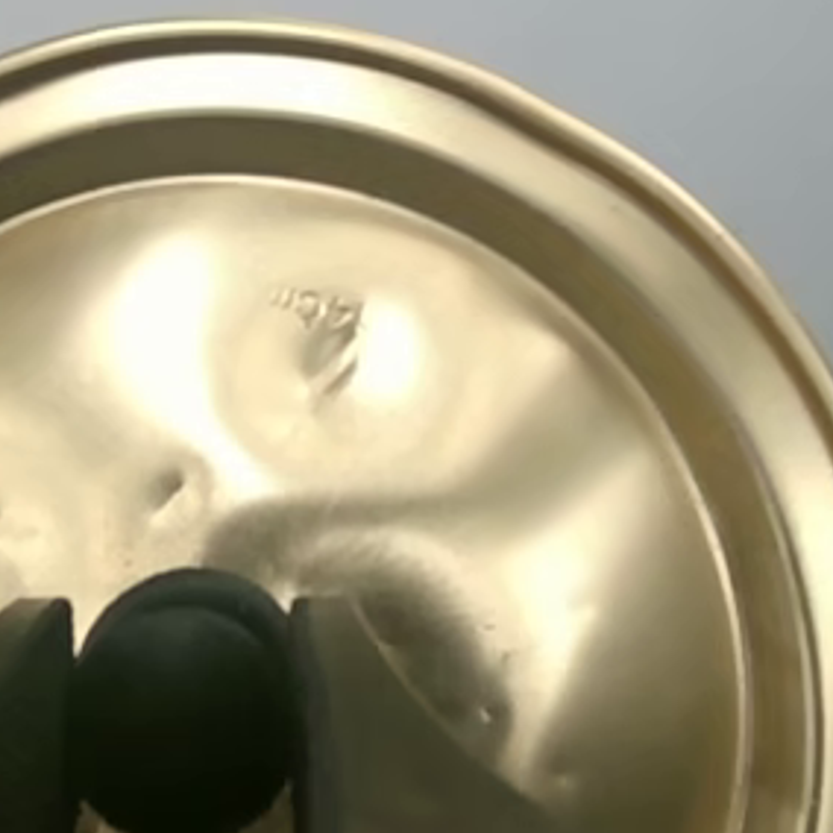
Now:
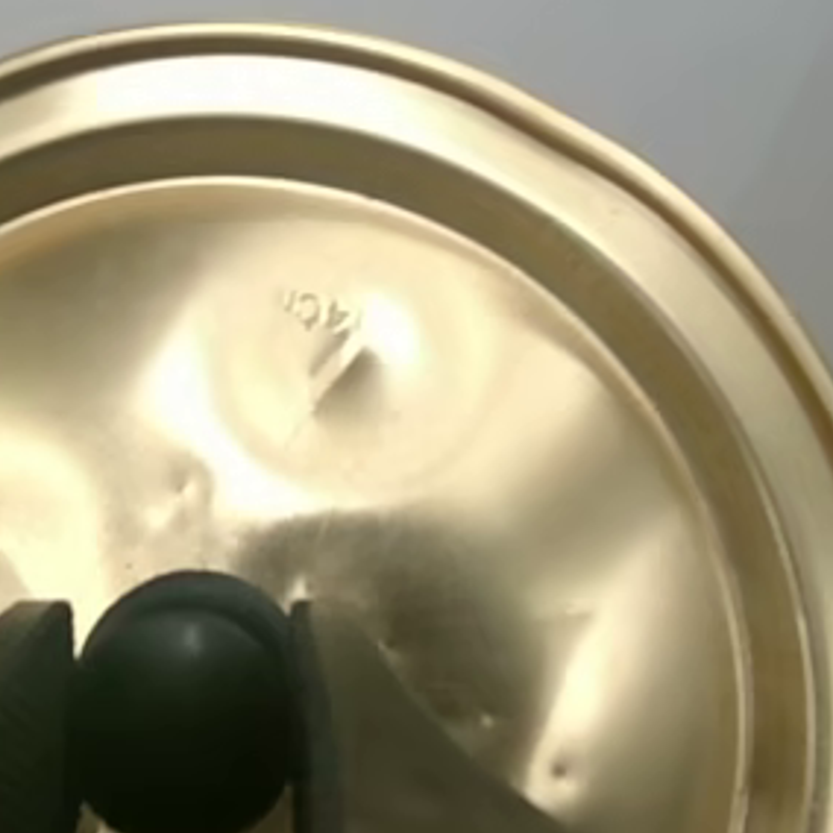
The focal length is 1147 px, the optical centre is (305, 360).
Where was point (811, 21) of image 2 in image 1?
out of view
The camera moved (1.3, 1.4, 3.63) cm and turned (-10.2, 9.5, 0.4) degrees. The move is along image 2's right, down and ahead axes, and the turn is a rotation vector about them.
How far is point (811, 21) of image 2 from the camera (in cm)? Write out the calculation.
Same point in image 1: out of view, so can't triangulate
Depth: about 43.3 cm
